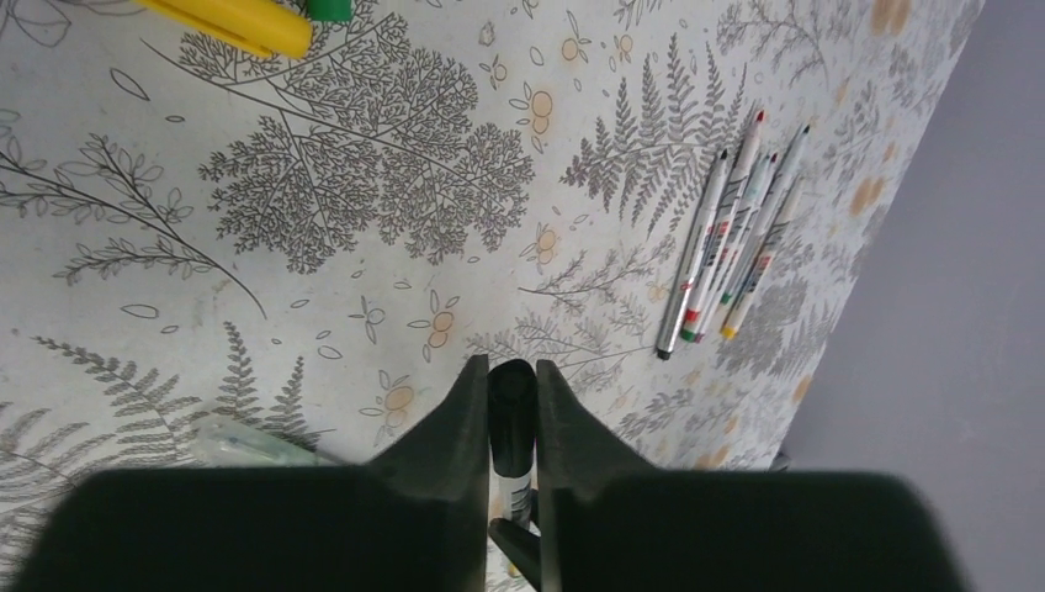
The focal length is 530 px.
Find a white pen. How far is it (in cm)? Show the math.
Location: (698, 237)
Opposite edges: (660, 358), (726, 150)
Size in the image = sqrt((726 - 660)**2 + (358 - 150)**2) = 218 px
True size ~ 13.5 cm
Distance = focal length * true size / size in the image = 530 * 13.5 / 218 = 32.8 cm
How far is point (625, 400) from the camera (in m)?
0.350
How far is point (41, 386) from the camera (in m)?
0.138
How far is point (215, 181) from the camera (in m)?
0.146
